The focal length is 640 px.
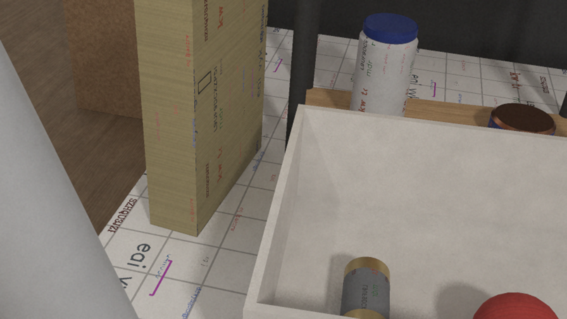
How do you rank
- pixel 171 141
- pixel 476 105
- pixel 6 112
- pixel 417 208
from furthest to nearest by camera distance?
pixel 476 105 → pixel 417 208 → pixel 171 141 → pixel 6 112

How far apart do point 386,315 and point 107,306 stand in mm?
337

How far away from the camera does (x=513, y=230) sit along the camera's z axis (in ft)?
2.375

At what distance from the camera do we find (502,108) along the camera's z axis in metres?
0.879

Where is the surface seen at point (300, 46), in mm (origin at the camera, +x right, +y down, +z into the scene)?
(20, -130, 739)

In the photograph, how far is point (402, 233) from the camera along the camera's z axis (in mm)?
707

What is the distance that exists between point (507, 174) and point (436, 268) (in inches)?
5.19

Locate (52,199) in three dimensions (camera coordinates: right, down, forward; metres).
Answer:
(-0.086, 0.015, 0.239)

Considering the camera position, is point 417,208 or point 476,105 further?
point 476,105

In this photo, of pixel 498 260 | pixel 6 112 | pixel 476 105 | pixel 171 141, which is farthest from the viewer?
pixel 476 105

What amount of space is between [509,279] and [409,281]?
10.6 cm

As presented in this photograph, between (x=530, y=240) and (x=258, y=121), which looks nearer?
(x=530, y=240)

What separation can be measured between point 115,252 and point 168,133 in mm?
140

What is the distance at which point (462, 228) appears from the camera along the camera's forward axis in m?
0.720

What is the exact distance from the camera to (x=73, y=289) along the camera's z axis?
256mm

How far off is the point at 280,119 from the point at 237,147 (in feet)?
0.553

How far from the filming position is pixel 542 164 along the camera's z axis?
0.682 meters

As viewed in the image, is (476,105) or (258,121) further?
(476,105)

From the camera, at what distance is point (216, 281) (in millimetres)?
635

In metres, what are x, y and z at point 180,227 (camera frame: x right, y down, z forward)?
(-0.110, 0.073, 0.686)

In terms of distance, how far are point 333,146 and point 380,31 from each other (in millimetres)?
167

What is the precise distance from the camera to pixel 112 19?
6.950ft

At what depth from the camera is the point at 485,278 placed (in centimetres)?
65.7
